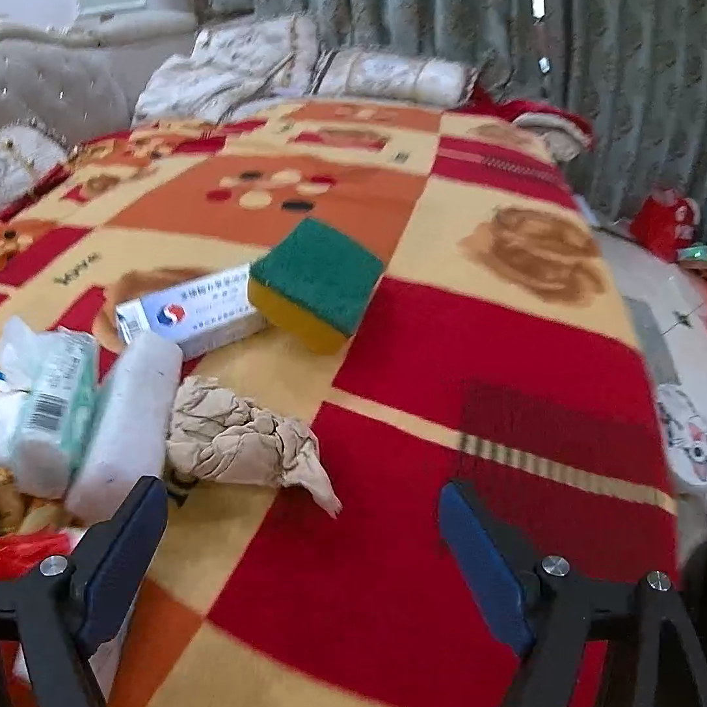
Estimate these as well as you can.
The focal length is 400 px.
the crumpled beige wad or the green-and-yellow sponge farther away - The green-and-yellow sponge
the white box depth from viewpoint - 24.5 cm
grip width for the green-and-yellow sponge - 6.7 cm
